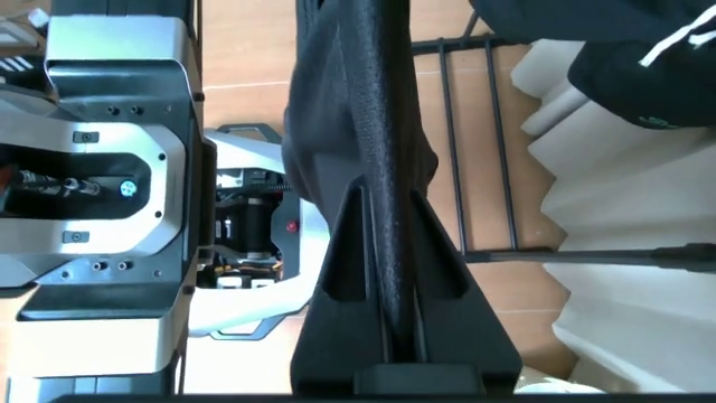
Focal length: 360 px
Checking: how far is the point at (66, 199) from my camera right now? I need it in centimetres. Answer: approximately 36.8 cm
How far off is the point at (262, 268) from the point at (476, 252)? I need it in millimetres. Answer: approximately 668 mm
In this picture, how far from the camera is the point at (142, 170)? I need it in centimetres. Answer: approximately 38.2 cm
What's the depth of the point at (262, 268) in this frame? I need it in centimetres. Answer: approximately 101.7 cm
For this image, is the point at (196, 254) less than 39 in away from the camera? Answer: yes
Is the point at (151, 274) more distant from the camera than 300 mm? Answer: yes
